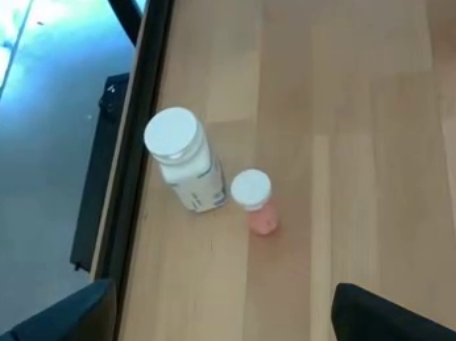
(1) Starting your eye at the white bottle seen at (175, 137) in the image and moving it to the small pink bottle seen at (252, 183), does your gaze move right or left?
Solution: Right
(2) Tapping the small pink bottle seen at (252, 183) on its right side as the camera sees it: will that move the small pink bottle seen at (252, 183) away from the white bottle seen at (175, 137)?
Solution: No
